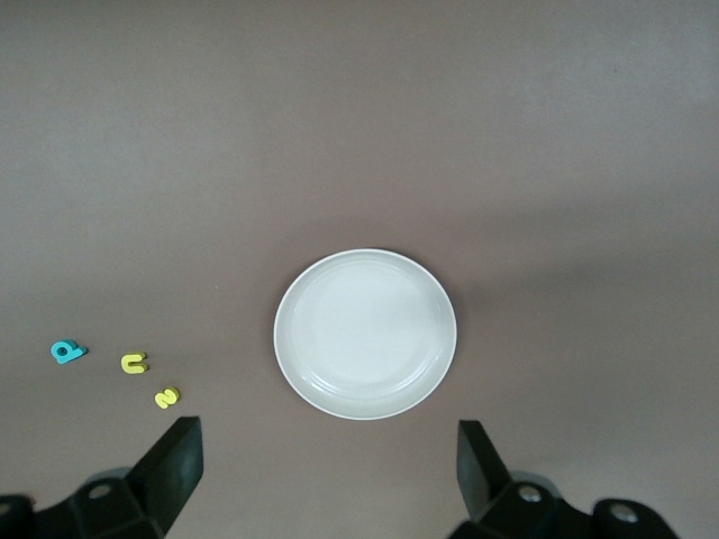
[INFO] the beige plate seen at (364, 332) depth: 48.9 centimetres
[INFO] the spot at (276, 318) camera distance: 46.3 centimetres
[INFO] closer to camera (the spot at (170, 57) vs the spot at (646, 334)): the spot at (170, 57)
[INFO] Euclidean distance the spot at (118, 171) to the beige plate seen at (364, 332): 31.0 centimetres
